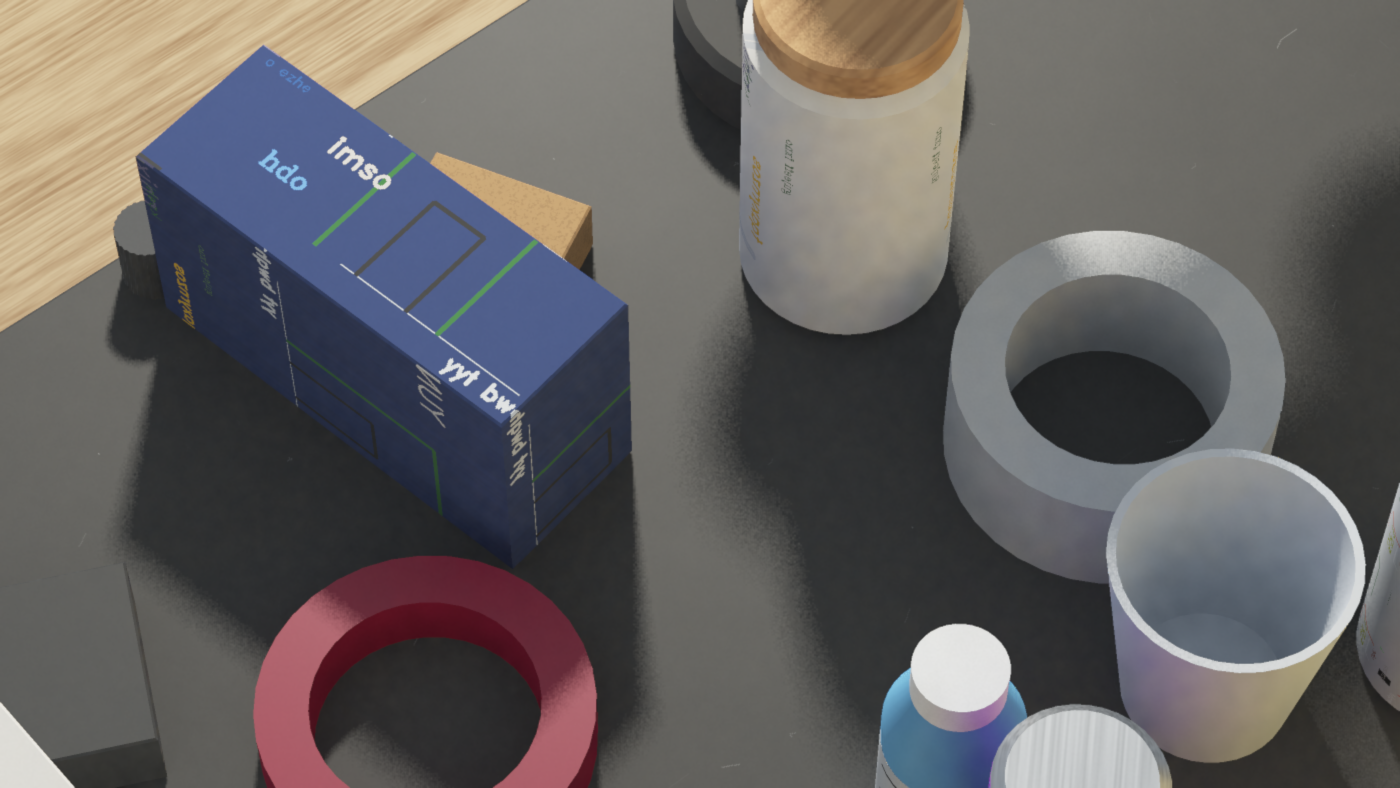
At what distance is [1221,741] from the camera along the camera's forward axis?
125.9 centimetres

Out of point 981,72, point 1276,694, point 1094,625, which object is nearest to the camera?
point 1276,694

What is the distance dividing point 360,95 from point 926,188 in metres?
0.917

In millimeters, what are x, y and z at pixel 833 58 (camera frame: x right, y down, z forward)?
(43, -107, 1241)

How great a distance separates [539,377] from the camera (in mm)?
1248

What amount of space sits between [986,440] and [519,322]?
6.34 inches

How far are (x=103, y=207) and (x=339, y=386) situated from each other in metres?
0.854

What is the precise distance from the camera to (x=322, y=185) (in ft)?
4.226

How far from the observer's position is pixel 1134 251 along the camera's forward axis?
1.328 m

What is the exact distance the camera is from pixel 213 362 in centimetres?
136.1

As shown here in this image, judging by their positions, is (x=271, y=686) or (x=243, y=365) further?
(x=243, y=365)

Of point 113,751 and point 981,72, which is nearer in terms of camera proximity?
point 113,751

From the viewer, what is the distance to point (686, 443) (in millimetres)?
1343

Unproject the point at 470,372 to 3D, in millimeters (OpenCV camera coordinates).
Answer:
(-74, -7, 1249)

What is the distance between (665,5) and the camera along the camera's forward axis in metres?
1.446

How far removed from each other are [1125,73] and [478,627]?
1.092 ft

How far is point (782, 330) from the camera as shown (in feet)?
4.489

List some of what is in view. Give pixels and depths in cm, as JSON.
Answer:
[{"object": "box", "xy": [390, 304], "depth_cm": 126.3}]
